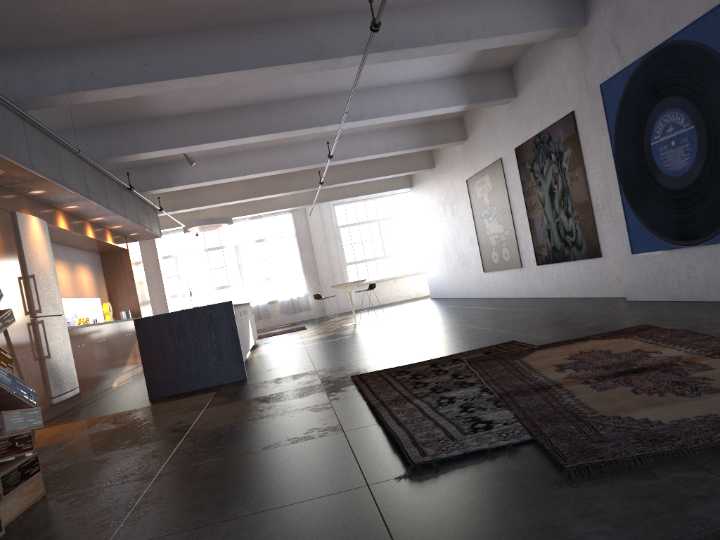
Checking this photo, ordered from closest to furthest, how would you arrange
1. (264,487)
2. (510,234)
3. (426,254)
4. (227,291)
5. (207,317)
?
(264,487) → (207,317) → (510,234) → (426,254) → (227,291)

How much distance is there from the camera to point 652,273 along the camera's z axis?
7315 mm

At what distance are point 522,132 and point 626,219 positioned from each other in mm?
3551

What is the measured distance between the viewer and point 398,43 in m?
7.29

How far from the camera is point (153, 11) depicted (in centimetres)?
630

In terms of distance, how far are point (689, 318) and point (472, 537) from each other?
436 cm

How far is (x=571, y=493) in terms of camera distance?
2.18 metres

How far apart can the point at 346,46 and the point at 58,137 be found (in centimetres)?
361

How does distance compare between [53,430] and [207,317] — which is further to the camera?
[207,317]

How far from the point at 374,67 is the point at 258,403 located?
5.74 metres

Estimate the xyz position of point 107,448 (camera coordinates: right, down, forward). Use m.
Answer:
(-2.11, 1.25, 4.71)

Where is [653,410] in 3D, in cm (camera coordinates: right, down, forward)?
(122, 58, 285)

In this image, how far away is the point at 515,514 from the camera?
6.89ft

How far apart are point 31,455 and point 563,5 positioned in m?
7.32

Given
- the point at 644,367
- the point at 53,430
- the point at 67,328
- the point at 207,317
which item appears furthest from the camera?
the point at 67,328

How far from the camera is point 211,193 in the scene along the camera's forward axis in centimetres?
1534

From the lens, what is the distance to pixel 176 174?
12.4 metres

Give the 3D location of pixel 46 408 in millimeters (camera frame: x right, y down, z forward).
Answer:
(-3928, 1440, 7201)

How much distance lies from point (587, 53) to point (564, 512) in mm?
7066

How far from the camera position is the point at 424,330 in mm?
9215

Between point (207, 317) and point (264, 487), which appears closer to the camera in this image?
point (264, 487)

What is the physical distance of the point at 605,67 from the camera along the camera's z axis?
7.47 metres

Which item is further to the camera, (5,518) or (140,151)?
(140,151)
